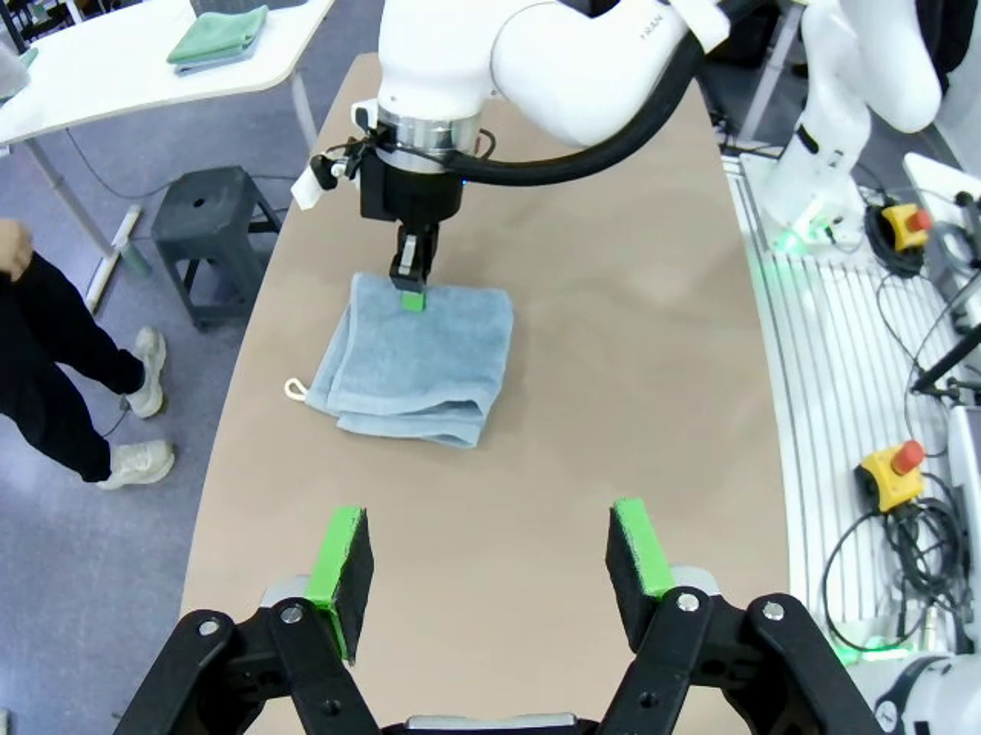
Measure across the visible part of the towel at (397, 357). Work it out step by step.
Actual size: about 19.2 cm
Endpoints: (329, 348), (503, 371)
Size in the image = sqrt((503 - 329)^2 + (371 - 348)^2) = 176 px
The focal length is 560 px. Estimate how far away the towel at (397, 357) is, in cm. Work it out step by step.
Depth = focal length * actual size / size in the image = 560 * 19.2 / 176 = 61.1 cm
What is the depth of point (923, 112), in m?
0.496
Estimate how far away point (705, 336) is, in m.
0.601
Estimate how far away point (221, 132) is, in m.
2.085
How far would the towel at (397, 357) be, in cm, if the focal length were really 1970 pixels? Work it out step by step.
Depth = focal length * actual size / size in the image = 1970 * 19.2 / 176 = 214.9 cm
